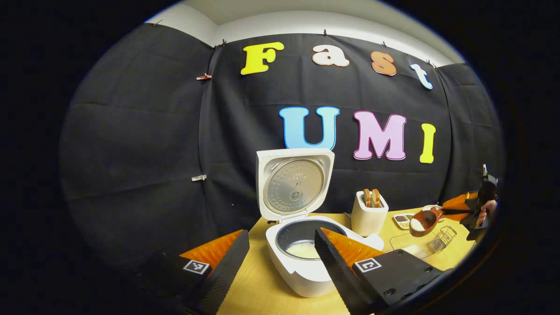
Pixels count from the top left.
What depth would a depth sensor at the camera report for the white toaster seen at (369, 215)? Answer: about 45.5 cm
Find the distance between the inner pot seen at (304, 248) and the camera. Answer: about 39.6 cm
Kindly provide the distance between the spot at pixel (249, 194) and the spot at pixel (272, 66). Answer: about 91.3 cm
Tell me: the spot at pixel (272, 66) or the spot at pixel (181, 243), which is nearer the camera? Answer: the spot at pixel (181, 243)
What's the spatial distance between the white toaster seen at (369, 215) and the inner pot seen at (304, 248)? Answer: about 28.4 cm
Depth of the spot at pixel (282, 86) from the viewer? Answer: about 78.6 cm
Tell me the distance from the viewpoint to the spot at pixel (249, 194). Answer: about 85.7 cm
